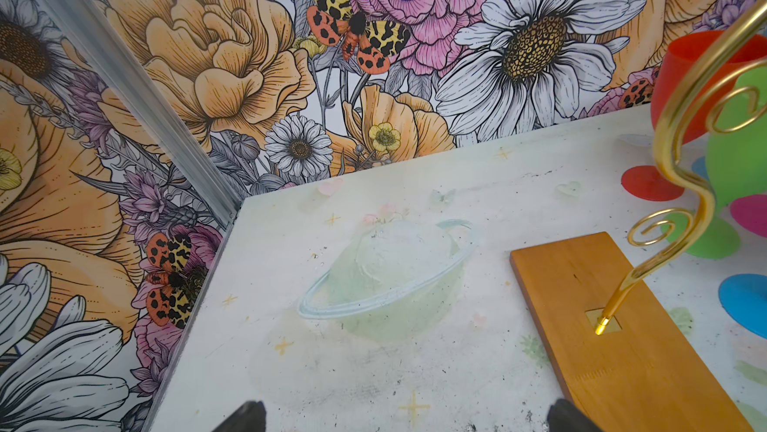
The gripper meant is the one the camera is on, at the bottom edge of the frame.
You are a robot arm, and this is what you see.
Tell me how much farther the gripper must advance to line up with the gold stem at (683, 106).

That'd be 9.7 centimetres.

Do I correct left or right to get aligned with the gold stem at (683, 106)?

Should be right.

